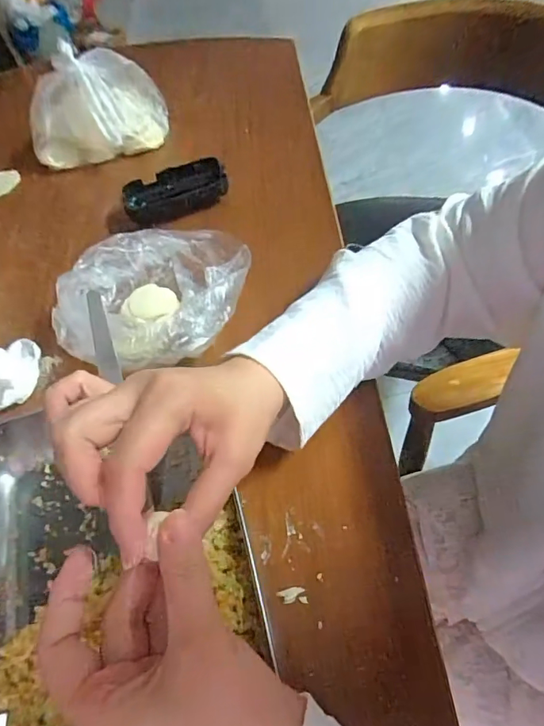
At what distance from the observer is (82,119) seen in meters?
0.627

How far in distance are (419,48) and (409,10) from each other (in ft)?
0.196

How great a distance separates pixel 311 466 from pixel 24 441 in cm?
22.2

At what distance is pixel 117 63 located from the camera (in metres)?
0.608

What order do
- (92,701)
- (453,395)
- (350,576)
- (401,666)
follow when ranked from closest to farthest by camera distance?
(92,701) → (401,666) → (350,576) → (453,395)

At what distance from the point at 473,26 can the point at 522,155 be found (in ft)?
4.425

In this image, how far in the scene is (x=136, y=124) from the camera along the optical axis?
0.626 metres

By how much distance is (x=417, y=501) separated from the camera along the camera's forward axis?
0.501 m

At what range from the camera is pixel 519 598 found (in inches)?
14.62

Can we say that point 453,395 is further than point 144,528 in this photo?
Yes

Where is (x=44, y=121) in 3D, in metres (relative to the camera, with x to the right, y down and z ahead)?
(-0.268, -0.277, 0.624)

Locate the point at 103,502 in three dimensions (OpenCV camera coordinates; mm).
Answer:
(-78, 66, 217)

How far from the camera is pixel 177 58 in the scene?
726mm

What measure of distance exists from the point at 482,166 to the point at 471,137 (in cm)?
12.9

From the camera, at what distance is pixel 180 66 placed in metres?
0.716

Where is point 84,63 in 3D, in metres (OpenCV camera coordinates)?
(-0.206, -0.322, 0.589)

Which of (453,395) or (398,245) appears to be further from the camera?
(453,395)

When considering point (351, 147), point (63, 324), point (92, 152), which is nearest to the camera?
point (63, 324)

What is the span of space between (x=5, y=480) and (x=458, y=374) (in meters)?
0.468

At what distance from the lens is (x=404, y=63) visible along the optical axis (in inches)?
38.04

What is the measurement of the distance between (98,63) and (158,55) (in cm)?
16.5

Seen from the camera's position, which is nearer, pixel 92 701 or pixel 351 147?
pixel 92 701

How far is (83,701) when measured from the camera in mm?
177
